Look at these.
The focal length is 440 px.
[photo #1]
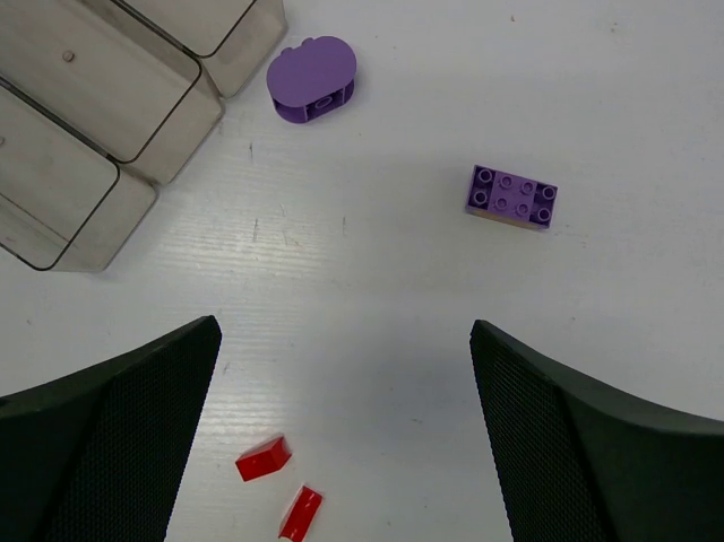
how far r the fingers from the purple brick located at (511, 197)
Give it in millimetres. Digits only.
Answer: 210
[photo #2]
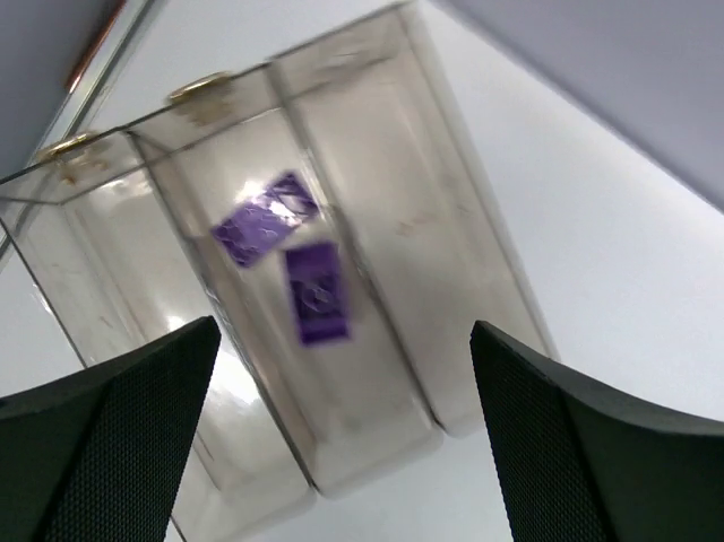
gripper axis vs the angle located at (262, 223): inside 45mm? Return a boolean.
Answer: false
